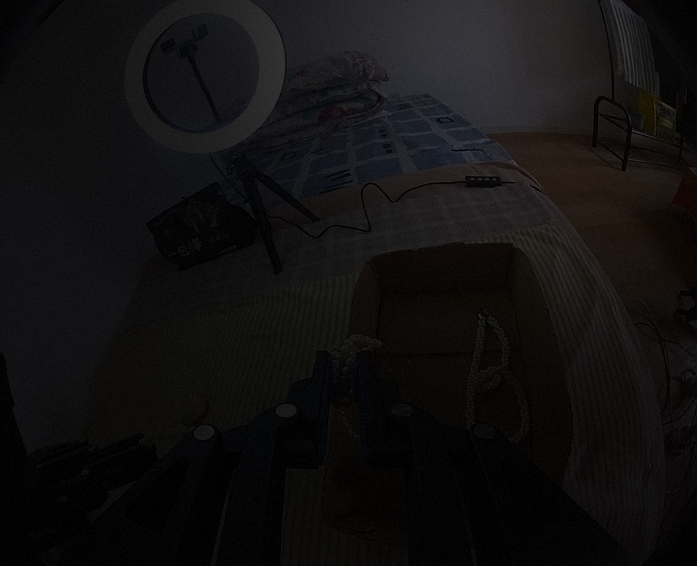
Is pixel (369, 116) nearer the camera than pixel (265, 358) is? No.
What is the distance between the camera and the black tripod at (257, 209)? 395 millimeters.
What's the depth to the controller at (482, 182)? 405 millimeters.
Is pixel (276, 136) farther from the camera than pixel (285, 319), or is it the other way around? Pixel (276, 136).
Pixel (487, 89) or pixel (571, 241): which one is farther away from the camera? Pixel (487, 89).
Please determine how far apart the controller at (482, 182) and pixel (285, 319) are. 402 millimeters.
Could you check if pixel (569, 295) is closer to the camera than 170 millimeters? No.
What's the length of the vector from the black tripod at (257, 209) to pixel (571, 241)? 472 millimeters.
